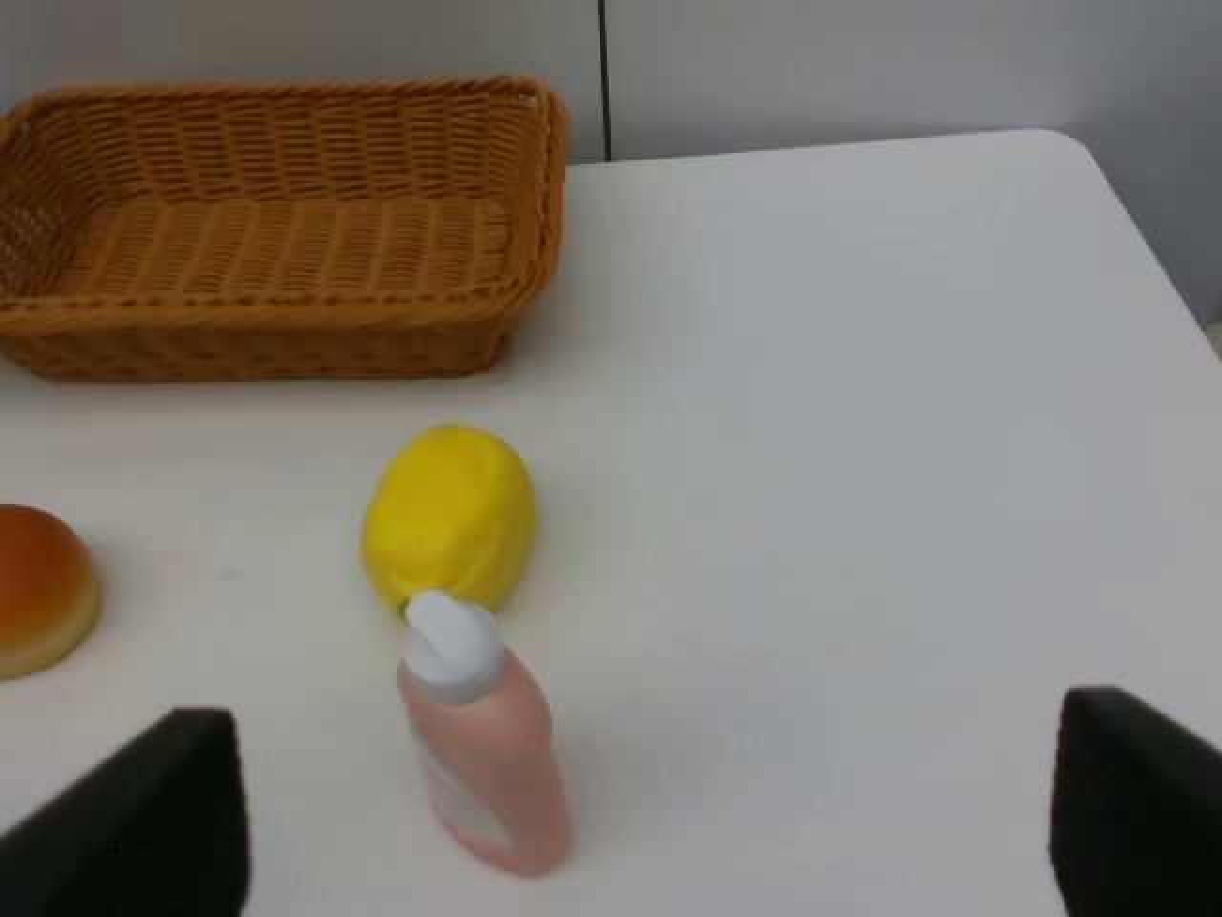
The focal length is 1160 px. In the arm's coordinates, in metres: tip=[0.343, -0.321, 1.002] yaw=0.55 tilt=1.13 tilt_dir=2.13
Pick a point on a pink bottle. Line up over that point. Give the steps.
Pink bottle: pixel (478, 707)
Spot straight below the gripper: below the picture
Error right in the picture ≈ -0.036 m
Error up in the picture ≈ 0.113 m
Picture right, in the arm's axes = (cos(yaw), sin(yaw)) = (cos(0.55), sin(0.55)) = (0.853, 0.523)
Picture up, in the arm's axes = (-sin(yaw), cos(yaw)) = (-0.523, 0.853)
Move = error right × picture right + error up × picture up = -0.036 × (0.853, 0.523) + 0.113 × (-0.523, 0.853) = (-0.090, 0.078) m
Target = tip + move = (0.343, -0.321) + (-0.090, 0.078) = (0.253, -0.243) m
Distance to move = √((-0.090)² + 0.078²) = 0.119 m
Lined up before moving (within 0.02 m)? 0.119 ≥ 0.02, so no
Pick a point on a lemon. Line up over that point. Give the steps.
Lemon: pixel (451, 507)
Spot straight below the gripper: below the picture
Error right in the picture ≈ -0.056 m
Error up in the picture ≈ 0.226 m
Picture right, in the arm's axes = (cos(yaw), sin(yaw)) = (cos(0.55), sin(0.55)) = (0.853, 0.523)
Picture up, in the arm's axes = (-sin(yaw), cos(yaw)) = (-0.523, 0.853)
Move = error right × picture right + error up × picture up = -0.056 × (0.853, 0.523) + 0.226 × (-0.523, 0.853) = (-0.166, 0.163) m
Target = tip + move = (0.343, -0.321) + (-0.166, 0.163) = (0.177, -0.158) m
Distance to move = √((-0.166)² + 0.163²) = 0.233 m
Lined up before moving (within 0.02 m)? 0.233 ≥ 0.02, so no
